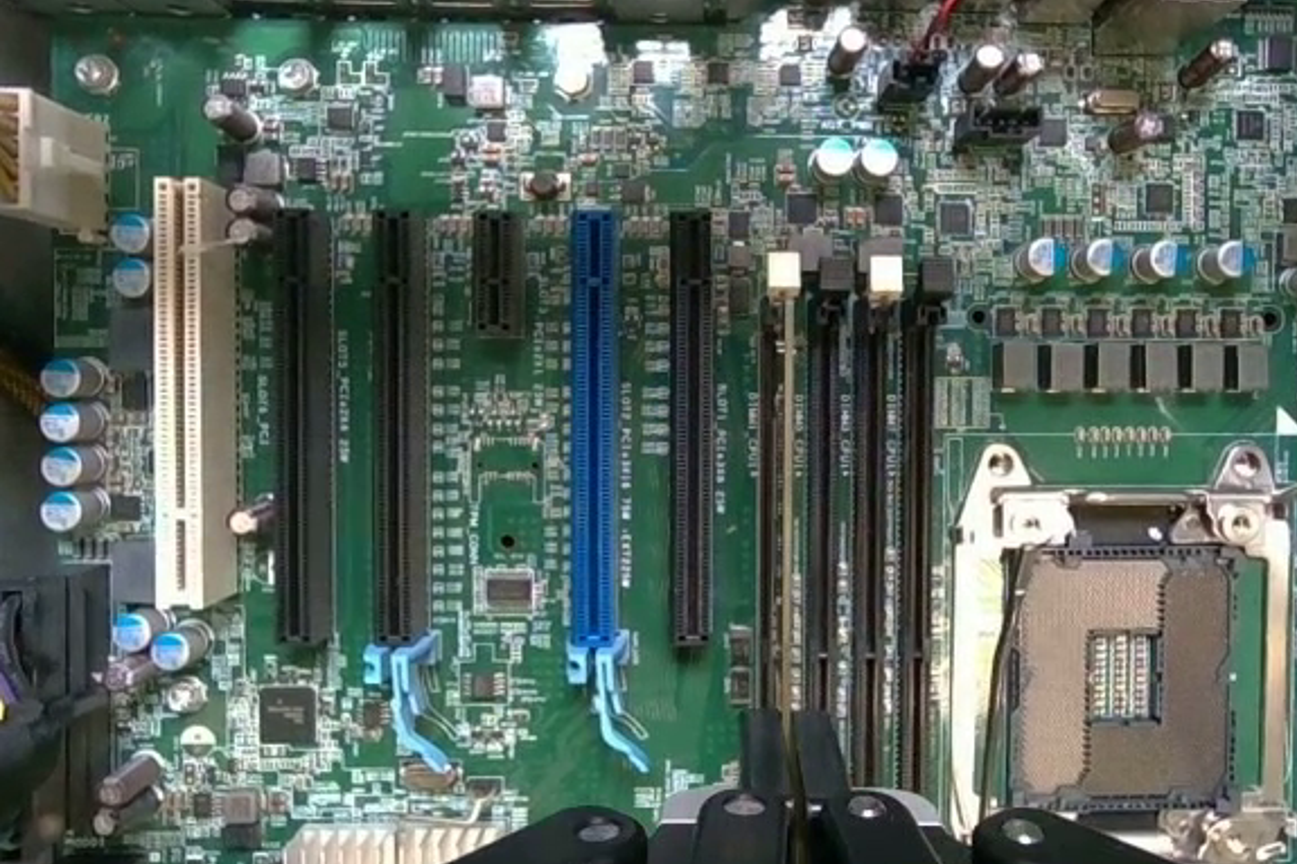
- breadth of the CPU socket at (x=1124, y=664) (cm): 4.9
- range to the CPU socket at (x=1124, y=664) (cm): 19.6
